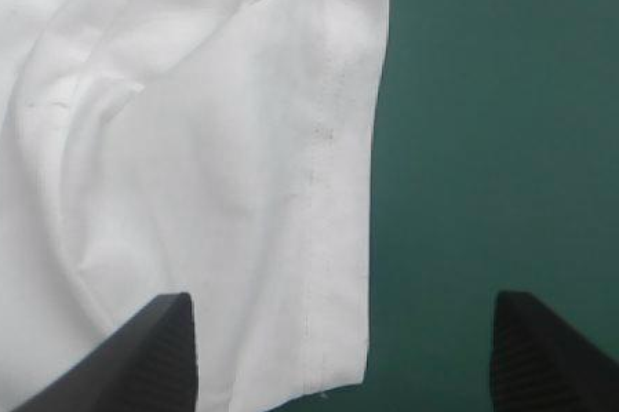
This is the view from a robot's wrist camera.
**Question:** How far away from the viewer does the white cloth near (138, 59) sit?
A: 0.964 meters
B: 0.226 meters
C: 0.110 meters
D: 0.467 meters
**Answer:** B

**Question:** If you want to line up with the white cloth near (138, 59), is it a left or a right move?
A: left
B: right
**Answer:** A

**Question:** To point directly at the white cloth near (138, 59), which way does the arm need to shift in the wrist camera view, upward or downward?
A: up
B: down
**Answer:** A

